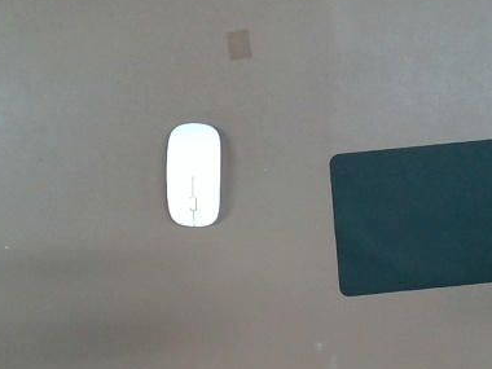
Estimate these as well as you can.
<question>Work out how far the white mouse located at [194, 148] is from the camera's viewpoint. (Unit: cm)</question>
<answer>From the look of it, the white mouse located at [194, 148] is 54.6 centimetres from the camera.</answer>
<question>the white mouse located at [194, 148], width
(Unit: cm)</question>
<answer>The width across the white mouse located at [194, 148] works out to 5.8 centimetres.</answer>
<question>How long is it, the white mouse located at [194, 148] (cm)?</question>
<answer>The overall length of the white mouse located at [194, 148] works out to 11.2 centimetres.</answer>
